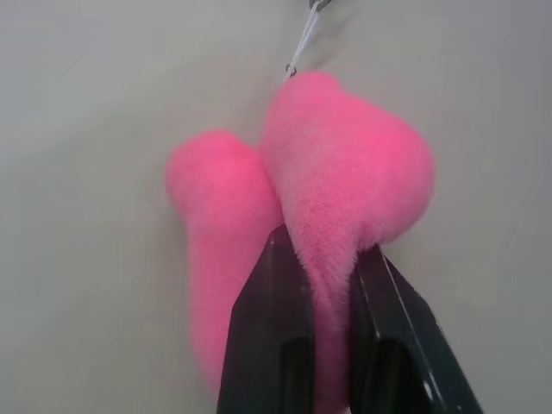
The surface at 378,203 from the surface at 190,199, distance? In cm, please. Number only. 6.2
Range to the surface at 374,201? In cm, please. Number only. 6.9
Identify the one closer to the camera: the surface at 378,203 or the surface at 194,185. surface at 378,203
